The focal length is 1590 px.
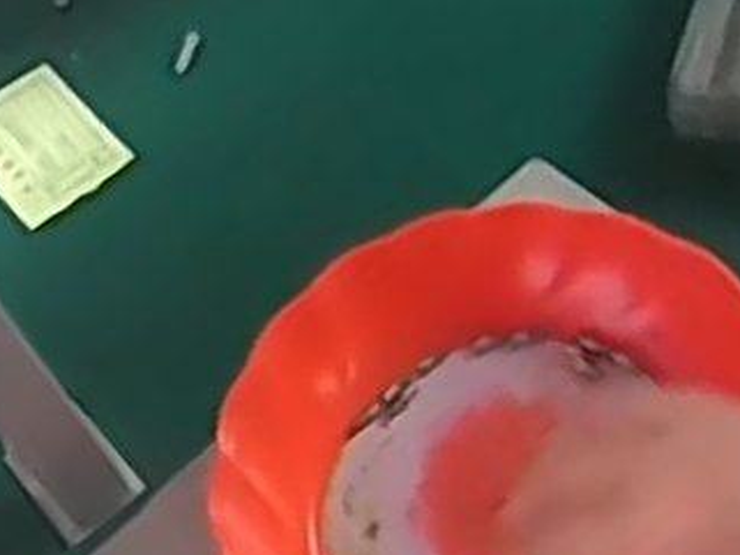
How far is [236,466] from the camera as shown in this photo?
580mm

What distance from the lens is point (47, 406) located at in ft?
2.134

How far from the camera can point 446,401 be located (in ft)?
2.031

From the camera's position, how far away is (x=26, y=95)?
0.884m

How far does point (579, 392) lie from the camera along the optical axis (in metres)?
0.612

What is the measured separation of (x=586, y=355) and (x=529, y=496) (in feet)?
0.558

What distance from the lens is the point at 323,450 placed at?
0.591 metres

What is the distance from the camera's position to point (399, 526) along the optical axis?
1.957 ft

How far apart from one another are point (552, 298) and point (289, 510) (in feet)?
0.400

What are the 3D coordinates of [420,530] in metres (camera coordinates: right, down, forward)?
(0.019, 0.093, 0.595)

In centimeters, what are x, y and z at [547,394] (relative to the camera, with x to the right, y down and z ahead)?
(6.9, 4.5, 61.4)

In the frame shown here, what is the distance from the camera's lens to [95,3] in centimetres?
92.4

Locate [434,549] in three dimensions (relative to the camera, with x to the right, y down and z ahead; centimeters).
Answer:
(2.4, 9.9, 58.9)

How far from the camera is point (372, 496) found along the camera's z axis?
605mm
